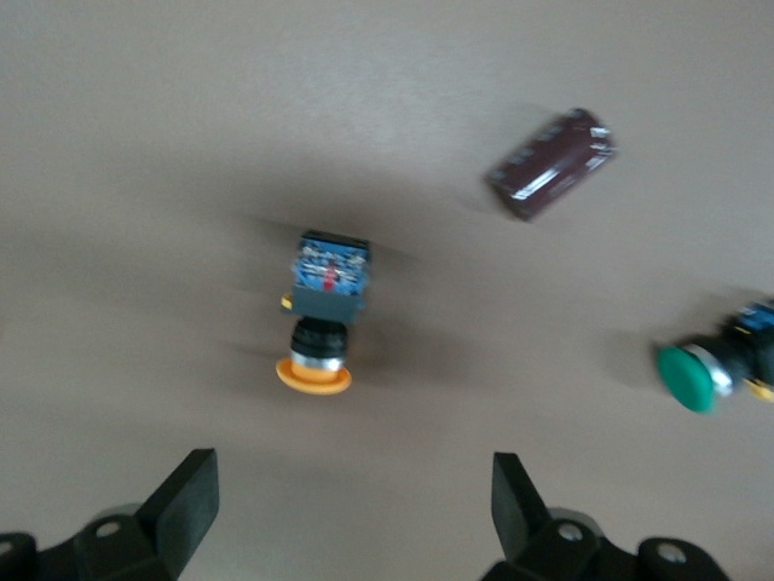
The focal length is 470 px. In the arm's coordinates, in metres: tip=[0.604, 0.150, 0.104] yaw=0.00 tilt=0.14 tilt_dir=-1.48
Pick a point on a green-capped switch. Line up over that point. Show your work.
Green-capped switch: pixel (708, 369)
Going straight down, the gripper lands at: (366, 352)
Error right in the image ≈ 0.179 m
Error up in the image ≈ -0.003 m
Image right, in the arm's axes = (cos(yaw), sin(yaw)) = (cos(0.00), sin(0.00)) = (1.000, 0.000)
Image up, in the arm's axes = (-sin(yaw), cos(yaw)) = (0.000, 1.000)
Move = error right × image right + error up × image up = 0.179 × (1.000, 0.000) + (-0.003) × (0.000, 1.000) = (0.179, -0.003) m
New position = tip + move = (0.604, 0.150) + (0.179, -0.003) = (0.783, 0.147) m
Length of the move = √(0.179² + (-0.003)²) = 0.179 m
Already lined up (within 0.02 m)? 0.179 ≥ 0.02, so no
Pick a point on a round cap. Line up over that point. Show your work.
Round cap: pixel (313, 375)
Going straight down, the gripper lands at: (366, 352)
Error right in the image ≈ -0.026 m
Error up in the image ≈ 0.000 m
Image right, in the arm's axes = (cos(yaw), sin(yaw)) = (cos(0.00), sin(0.00)) = (1.000, 0.000)
Image up, in the arm's axes = (-sin(yaw), cos(yaw)) = (0.000, 1.000)
Move = error right × image right + error up × image up = -0.026 × (1.000, 0.000) + 0.000 × (0.000, 1.000) = (-0.026, 0.000) m
New position = tip + move = (0.604, 0.150) + (-0.026, 0.000) = (0.578, 0.150) m
Length of the move = √((-0.026)² + 0.000²) = 0.026 m
Already lined up (within 0.02 m)? 0.026 ≥ 0.02, so no
